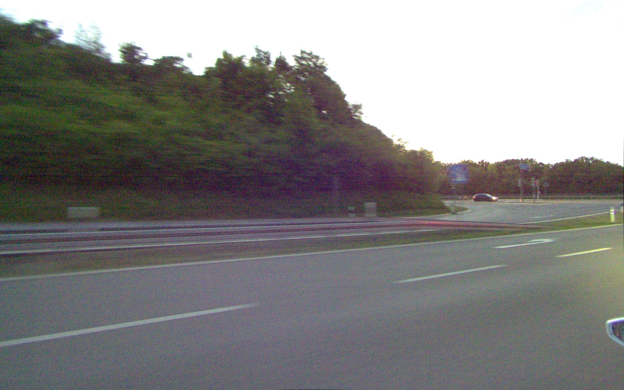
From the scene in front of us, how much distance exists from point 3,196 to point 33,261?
41.6ft

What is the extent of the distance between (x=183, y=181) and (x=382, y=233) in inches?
554

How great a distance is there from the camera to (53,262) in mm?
7901

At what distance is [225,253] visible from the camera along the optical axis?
9.37 meters

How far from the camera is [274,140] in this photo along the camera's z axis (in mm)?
28259

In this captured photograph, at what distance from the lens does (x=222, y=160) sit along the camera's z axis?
2263 centimetres

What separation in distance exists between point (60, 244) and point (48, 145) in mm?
14597

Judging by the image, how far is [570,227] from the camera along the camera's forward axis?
18.3m

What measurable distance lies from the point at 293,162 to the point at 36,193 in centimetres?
1634

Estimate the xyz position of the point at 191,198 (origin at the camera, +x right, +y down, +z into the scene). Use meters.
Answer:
(-8.16, 0.08, 21.21)

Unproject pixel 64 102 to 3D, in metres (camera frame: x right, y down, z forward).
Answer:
(-16.21, -5.92, 20.73)

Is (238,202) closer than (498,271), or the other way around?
(498,271)

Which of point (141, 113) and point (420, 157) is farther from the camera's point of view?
point (420, 157)

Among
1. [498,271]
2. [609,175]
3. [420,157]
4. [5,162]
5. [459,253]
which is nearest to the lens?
[498,271]

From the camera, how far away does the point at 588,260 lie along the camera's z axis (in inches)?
323

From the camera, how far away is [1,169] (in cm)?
1674

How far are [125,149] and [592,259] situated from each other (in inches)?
888

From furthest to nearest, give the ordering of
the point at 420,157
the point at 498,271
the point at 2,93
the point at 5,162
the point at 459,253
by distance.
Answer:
the point at 420,157, the point at 2,93, the point at 5,162, the point at 459,253, the point at 498,271

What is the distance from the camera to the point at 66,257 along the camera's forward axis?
800 cm

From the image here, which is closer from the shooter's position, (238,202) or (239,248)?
(239,248)

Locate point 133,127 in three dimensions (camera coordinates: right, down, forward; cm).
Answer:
(-1215, -449, 2142)

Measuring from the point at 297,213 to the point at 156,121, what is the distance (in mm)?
12202

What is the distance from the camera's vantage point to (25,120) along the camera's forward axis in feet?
58.0
